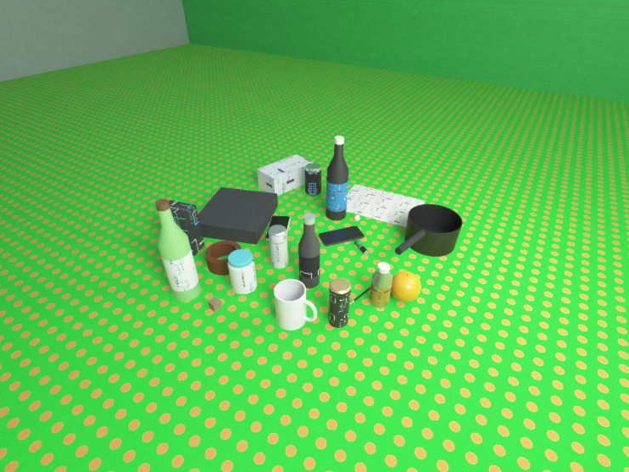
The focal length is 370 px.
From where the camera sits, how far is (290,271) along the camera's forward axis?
44.18 inches

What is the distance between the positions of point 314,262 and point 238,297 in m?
0.237

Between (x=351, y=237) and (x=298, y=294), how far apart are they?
357mm

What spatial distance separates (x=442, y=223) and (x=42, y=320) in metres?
1.227

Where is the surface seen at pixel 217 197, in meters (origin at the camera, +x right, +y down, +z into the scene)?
(-0.360, -0.146, 1.363)

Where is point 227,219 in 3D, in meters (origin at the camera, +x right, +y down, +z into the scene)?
(-0.295, -0.058, 1.248)

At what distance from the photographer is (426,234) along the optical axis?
1136mm

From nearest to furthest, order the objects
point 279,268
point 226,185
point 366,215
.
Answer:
point 279,268 < point 366,215 < point 226,185

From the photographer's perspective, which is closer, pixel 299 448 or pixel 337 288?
pixel 299 448

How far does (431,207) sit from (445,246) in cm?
16.7

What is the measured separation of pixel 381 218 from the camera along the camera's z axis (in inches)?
53.29

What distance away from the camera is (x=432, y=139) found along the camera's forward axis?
6.390ft

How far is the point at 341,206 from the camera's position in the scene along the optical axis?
130.6cm

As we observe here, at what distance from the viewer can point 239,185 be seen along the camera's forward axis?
5.085 ft

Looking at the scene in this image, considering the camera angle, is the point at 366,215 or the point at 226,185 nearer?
the point at 366,215

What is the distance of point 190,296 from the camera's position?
3.339 ft

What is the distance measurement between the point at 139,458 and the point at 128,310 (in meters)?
0.405

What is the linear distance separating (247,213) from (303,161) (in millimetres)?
402

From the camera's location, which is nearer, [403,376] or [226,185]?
[403,376]

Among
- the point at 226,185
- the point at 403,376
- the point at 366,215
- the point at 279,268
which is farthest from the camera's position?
the point at 226,185

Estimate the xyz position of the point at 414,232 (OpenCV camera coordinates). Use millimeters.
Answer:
(319, -11, 1166)

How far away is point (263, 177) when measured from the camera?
1.476 metres

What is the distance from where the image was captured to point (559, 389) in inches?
32.22
